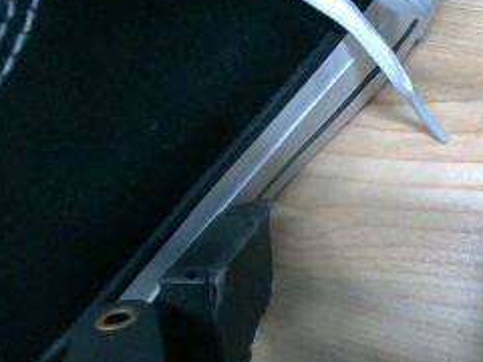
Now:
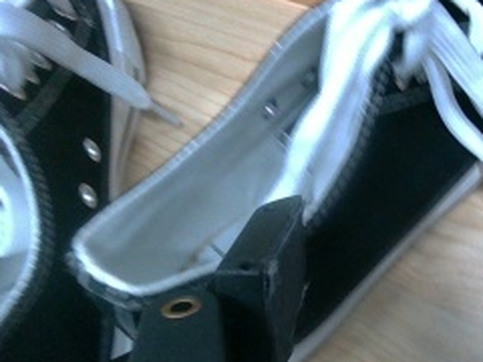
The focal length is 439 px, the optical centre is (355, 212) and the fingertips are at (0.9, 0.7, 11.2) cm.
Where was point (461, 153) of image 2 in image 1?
[310, 18]
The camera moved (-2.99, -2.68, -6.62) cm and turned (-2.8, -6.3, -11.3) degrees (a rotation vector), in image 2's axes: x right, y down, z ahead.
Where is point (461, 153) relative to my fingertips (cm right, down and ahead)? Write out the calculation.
In image 1: (310, 18)
Lens distortion: small
With the camera's turn undone = (310, 18) rotated by (2.8, 6.3, 11.3) degrees = (400, -8)
Shift in y = -8 − 153 = -161 px
Pixels from centre = -8 − 212 = -220 px
Depth = (focal length × move down − pixels from centre × move ahead) ÷ shift = (439 × (-2.68) − (-220) × (-6.62)) ÷ (-161) = (-1176.52 − 1456.4) ÷ (-161) = -2632.92 ÷ (-161) = 16.4 cm
Right of the camera = (x − centre x) × depth ÷ focal length = (461 − 355) × 16.4 ÷ 439 = 4.0 cm
Down from the camera = (y − centre y) × depth ÷ focal length = (153 − 212) × 16.4 ÷ 439 = -2.2 cm
From the fingertips = (right, down, depth) − fingertips = (4.0, -2.2, 16.4) − (0.9, 0.7, 11.2) = (3.1, -2.9, 5.2) cm
Would the fingertips close on that exact spot? no
